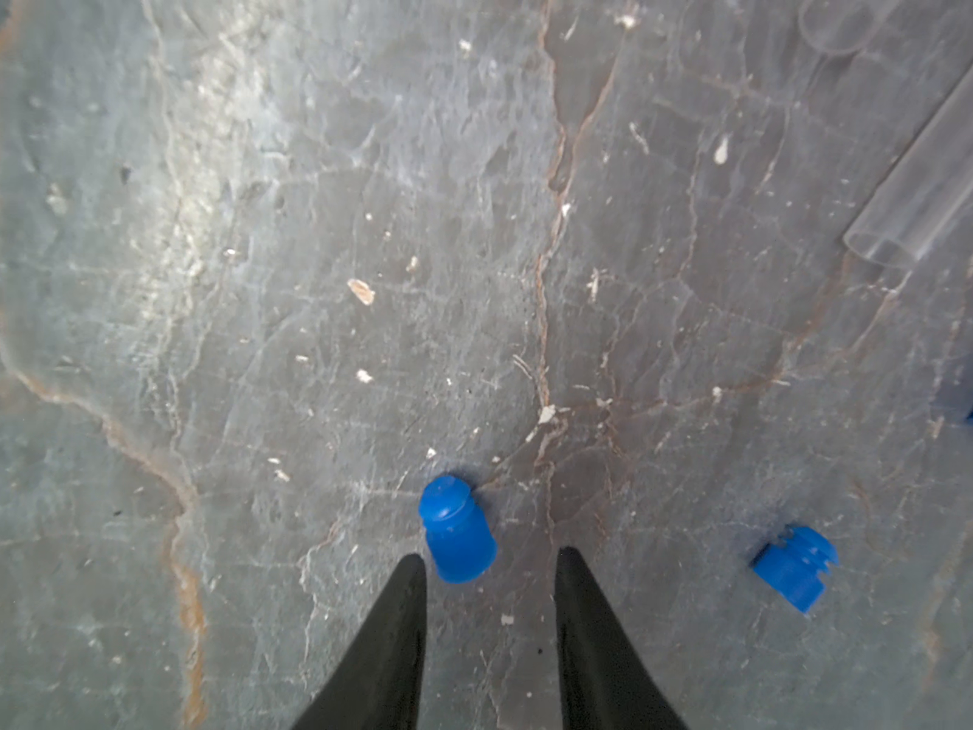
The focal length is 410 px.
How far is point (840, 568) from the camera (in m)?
0.139
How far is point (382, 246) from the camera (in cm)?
9.0
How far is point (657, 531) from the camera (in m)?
0.123
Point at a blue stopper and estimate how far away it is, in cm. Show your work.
Location: (463, 549)
Endpoints: (434, 479), (475, 577)
Size in pixels = √((475 - 434)² + (577 - 479)²) = 106 px
Actual size ≈ 2.7 cm
Distance = focal length · actual size / size in pixels = 410 · 2.7 / 106 = 10.4 cm
